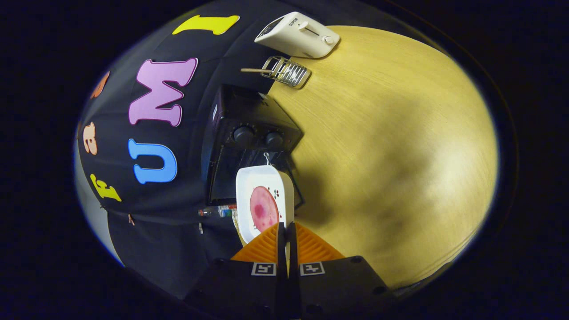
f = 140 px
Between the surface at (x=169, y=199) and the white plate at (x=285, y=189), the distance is 0.98 metres.
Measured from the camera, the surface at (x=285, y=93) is 0.34 metres away.
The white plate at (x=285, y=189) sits 0.14 metres from the camera.
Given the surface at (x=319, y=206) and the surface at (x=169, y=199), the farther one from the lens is the surface at (x=169, y=199).
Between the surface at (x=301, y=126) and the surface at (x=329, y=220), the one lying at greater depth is the surface at (x=301, y=126).
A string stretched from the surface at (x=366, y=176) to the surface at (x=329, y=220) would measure 0.12 metres.
